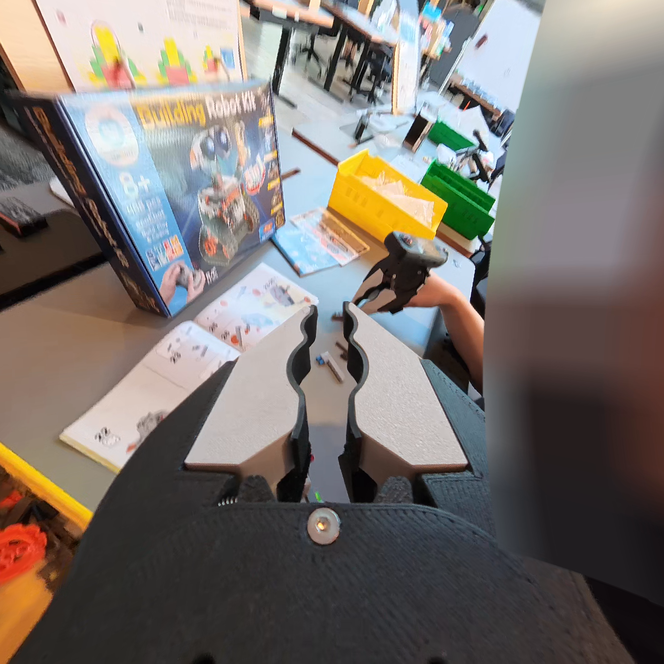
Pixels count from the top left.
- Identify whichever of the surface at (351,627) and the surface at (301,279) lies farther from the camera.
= surface at (301,279)
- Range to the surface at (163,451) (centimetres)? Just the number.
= 6.7
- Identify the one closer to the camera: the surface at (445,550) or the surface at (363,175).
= surface at (445,550)
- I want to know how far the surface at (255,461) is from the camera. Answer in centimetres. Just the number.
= 6.5
